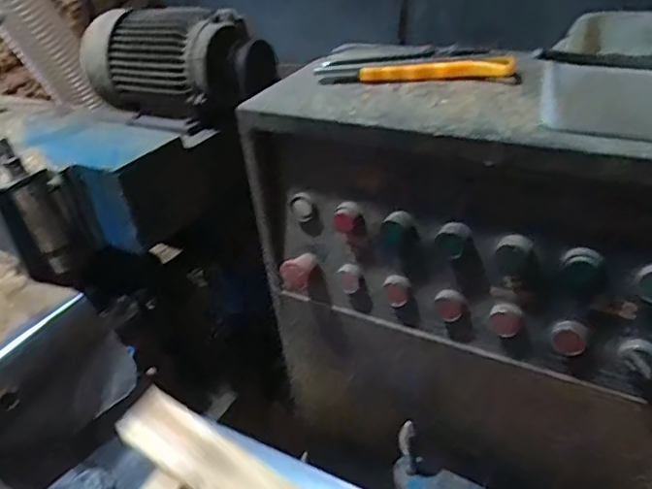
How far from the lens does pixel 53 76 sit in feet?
4.30

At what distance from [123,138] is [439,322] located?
0.60 meters

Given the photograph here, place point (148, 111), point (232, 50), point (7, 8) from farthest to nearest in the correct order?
point (7, 8) → point (148, 111) → point (232, 50)

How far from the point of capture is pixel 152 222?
40.96 inches

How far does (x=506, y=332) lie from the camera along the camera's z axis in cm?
52.5

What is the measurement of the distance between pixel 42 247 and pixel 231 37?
41.4 cm

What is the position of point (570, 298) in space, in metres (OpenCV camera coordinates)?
(0.209, 0.046, 0.479)

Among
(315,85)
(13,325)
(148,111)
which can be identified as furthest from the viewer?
(148,111)

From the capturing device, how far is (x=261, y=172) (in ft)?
1.89

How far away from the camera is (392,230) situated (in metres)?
0.53

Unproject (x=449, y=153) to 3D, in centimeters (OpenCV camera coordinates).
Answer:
(10.2, -7.5, 46.5)

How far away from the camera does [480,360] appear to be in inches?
22.01

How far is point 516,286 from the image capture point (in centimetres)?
50.3

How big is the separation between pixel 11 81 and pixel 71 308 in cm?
68.3

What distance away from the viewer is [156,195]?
1.02 metres

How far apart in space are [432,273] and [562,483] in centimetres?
26.2

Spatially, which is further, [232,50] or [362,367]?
[232,50]

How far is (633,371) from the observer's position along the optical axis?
474 mm

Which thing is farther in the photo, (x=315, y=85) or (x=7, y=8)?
(x=7, y=8)

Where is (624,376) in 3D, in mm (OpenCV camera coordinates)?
(256, 114, 483)

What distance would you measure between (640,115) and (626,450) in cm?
32.4

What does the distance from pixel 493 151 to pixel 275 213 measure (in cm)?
25.5
